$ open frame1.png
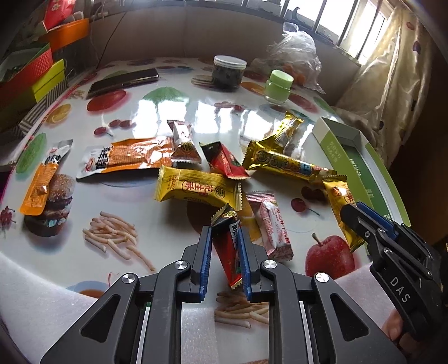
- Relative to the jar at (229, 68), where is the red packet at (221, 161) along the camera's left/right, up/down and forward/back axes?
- Left by 1.5 cm / down by 21.2 cm / back by 11.4 cm.
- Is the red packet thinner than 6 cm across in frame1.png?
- Yes.
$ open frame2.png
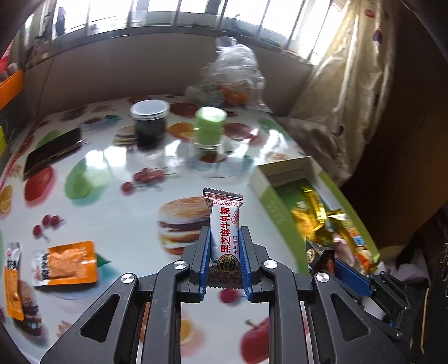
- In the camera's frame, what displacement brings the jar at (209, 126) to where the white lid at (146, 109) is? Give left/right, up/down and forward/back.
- Left by 11.0 cm / up by 3.5 cm / back by 1.4 cm.
